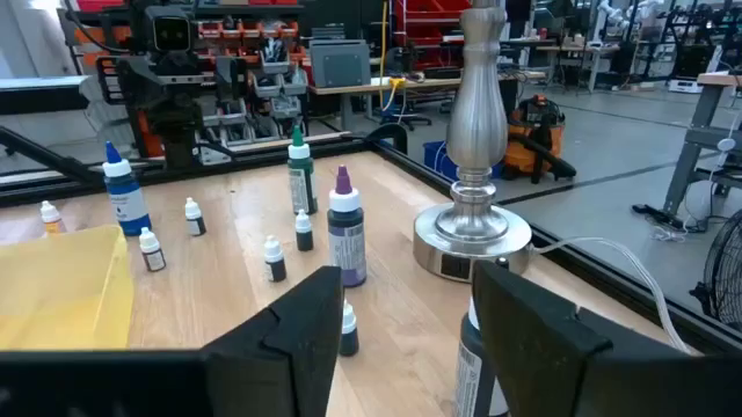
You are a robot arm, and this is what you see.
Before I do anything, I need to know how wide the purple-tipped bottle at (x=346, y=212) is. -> Roughly 3.1 centimetres
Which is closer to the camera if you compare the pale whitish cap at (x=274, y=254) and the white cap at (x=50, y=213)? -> The pale whitish cap
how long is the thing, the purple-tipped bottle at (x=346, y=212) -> Roughly 11.8 centimetres
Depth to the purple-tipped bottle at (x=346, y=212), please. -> Roughly 33.9 centimetres
